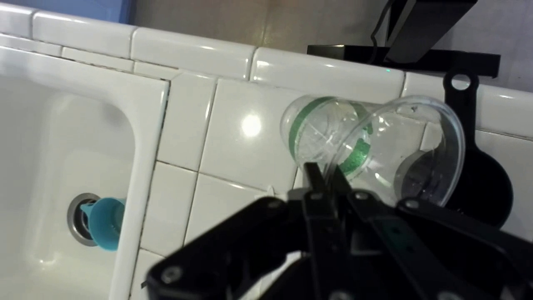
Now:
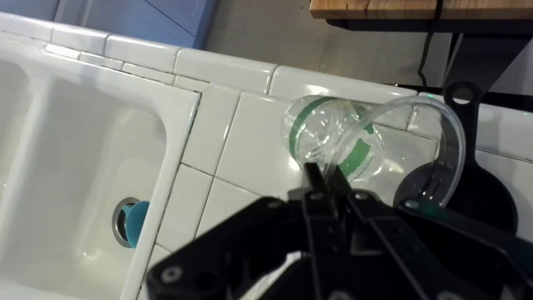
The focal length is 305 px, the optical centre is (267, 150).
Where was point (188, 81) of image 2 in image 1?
[151, 67]
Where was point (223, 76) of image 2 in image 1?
[194, 61]
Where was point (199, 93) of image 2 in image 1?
[167, 81]
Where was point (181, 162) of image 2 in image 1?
[157, 159]
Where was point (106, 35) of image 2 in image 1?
[31, 11]
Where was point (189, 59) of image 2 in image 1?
[149, 42]
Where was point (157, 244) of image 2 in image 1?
[142, 249]
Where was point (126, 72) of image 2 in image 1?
[68, 59]
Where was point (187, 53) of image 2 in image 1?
[144, 34]
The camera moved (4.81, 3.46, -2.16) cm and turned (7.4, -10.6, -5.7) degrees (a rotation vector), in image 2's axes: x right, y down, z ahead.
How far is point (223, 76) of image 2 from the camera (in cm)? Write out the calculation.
In image 1: (194, 61)
Lens distortion: small
With the camera's turn undone = (194, 61) rotated by (-7.4, 10.6, 5.7) degrees = (260, 100)
Parallax in x = 260 - 223 = 37 px
Pixels from centre = 260 - 267 = -7 px
Depth = (focal length · move right - pixels from centre · move ahead) / parallax = (305 · 4.81 - (-7) · (-2.16)) / 37 = (1467.05 - 15.12) / 37 = 1451.93 / 37 = 39.2 cm
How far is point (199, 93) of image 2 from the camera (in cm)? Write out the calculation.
In image 1: (167, 81)
Lens distortion: small
With the camera's turn undone = (167, 81) rotated by (-7.4, 10.6, 5.7) degrees = (233, 117)
Parallax in x = 233 - 199 = 34 px
Pixels from centre = 233 - 267 = -34 px
Depth = (focal length · move right - pixels from centre · move ahead) / parallax = (305 · 4.81 - (-34) · (-2.16)) / 34 = (1467.05 - 73.44) / 34 = 1393.61 / 34 = 41.0 cm
